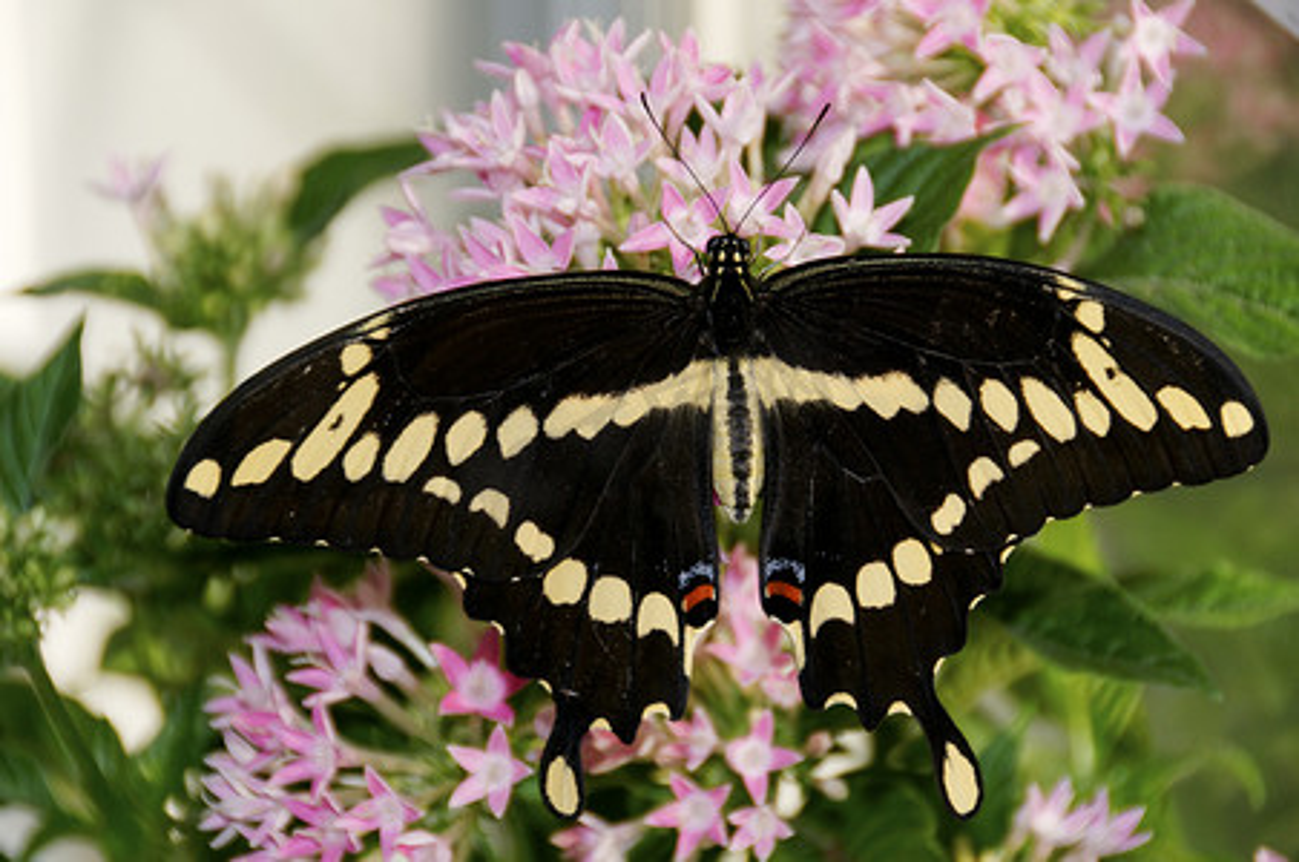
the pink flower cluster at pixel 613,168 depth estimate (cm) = 30.0
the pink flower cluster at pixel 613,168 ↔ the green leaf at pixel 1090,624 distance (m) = 0.081
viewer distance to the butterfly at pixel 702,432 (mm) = 294
